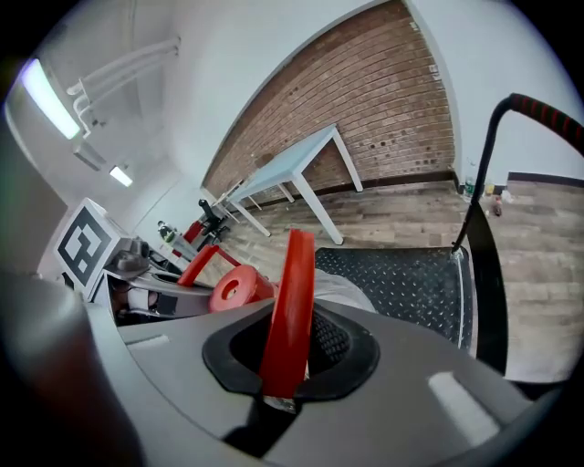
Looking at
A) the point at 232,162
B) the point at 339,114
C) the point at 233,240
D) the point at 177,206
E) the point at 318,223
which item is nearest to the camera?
the point at 339,114

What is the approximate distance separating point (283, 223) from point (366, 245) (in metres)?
1.177

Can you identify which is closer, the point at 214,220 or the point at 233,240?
the point at 233,240

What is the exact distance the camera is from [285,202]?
91.28 inches

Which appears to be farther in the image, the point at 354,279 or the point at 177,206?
the point at 177,206

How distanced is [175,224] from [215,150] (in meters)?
3.056

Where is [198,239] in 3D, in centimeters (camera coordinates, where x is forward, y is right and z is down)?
(358.8, -286.6, 25.1)

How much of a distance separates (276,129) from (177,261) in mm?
4382

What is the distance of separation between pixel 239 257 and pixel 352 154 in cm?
196.8

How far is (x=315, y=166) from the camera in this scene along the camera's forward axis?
4.818 feet

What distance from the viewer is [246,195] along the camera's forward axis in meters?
1.189

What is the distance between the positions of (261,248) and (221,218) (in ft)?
10.571

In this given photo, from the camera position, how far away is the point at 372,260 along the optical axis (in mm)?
668

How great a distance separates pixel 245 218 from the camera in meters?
3.047

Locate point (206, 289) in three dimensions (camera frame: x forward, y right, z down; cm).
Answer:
(14.3, -10.8, 7.2)

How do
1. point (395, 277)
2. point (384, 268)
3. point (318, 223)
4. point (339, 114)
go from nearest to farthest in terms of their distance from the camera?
1. point (395, 277)
2. point (384, 268)
3. point (339, 114)
4. point (318, 223)

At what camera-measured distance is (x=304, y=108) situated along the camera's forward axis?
98.9cm

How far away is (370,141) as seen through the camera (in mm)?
958

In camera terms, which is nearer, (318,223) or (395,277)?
(395,277)

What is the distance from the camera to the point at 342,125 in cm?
96.6

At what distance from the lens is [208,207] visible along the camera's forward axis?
3.126 meters

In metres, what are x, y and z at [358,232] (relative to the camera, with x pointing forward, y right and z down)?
(1.055, 0.514, 0.009)

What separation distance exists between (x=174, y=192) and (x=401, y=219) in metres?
5.258
